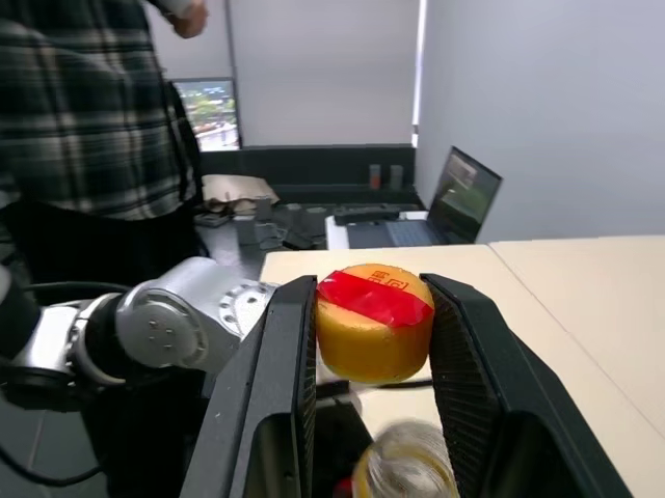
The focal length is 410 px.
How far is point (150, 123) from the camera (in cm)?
66.9
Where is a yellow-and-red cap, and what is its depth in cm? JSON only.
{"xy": [374, 323], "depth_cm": 8.5}
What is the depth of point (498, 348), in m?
0.069
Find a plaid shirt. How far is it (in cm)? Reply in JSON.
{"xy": [83, 123], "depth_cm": 57.9}
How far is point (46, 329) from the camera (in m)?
0.269
